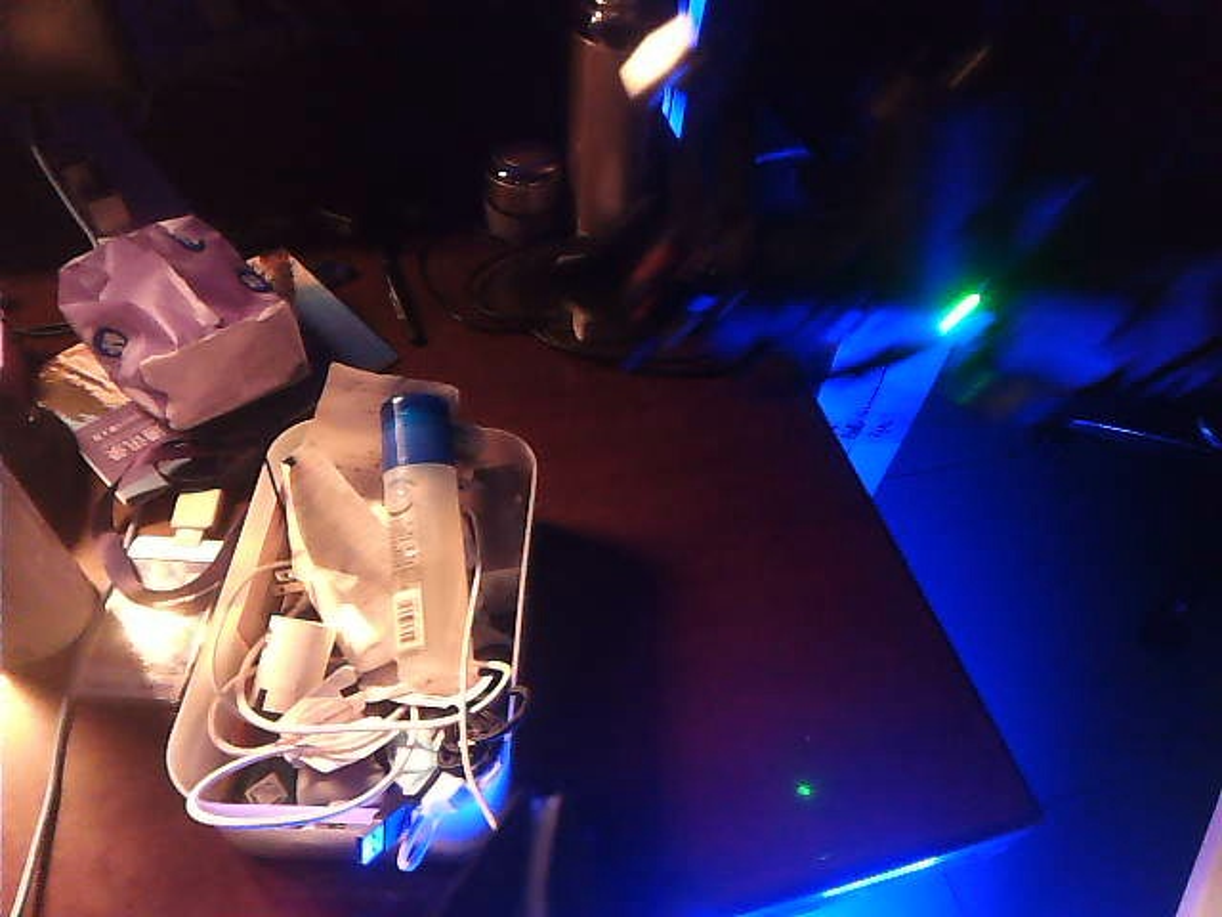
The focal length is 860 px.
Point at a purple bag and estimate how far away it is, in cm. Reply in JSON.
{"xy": [193, 333], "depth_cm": 53.3}
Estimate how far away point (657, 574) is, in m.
0.560
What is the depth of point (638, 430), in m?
0.634
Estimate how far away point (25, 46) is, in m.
0.566
